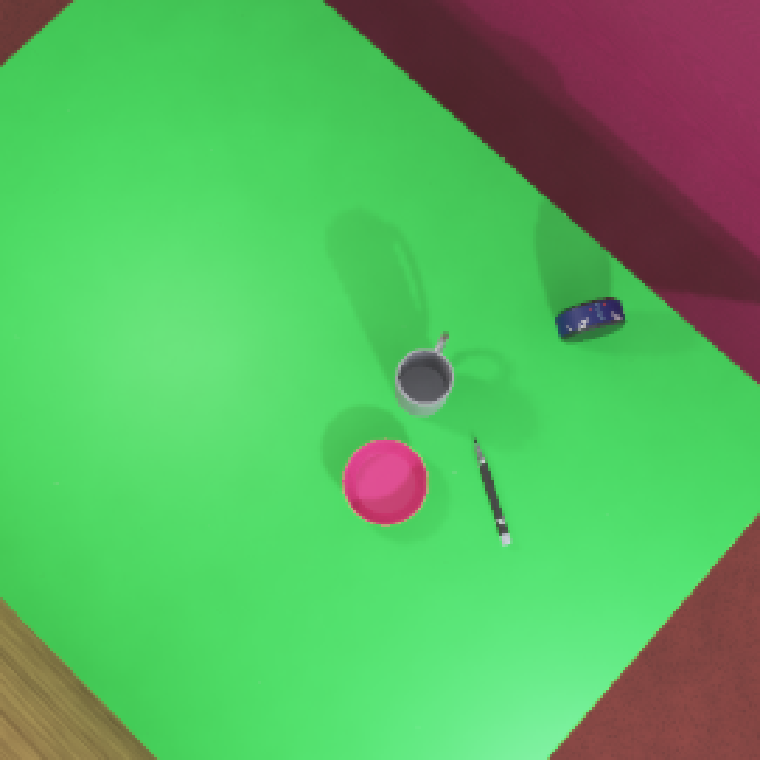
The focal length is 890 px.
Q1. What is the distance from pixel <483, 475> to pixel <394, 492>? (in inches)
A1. 4.5 inches

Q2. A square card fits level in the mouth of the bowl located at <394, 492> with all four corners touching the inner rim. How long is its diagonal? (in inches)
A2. 4.1 inches

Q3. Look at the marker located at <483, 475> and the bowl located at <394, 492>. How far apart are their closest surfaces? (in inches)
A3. 2.7 inches

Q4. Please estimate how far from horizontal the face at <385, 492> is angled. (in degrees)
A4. 0°

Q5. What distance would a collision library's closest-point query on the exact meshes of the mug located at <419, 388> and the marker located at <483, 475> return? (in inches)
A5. 2.3 inches

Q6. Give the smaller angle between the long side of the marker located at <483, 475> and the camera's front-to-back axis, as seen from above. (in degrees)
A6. 17°

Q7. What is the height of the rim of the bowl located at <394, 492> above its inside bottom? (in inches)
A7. 1.0 inches

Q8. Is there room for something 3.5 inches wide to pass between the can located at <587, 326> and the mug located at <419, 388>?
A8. yep

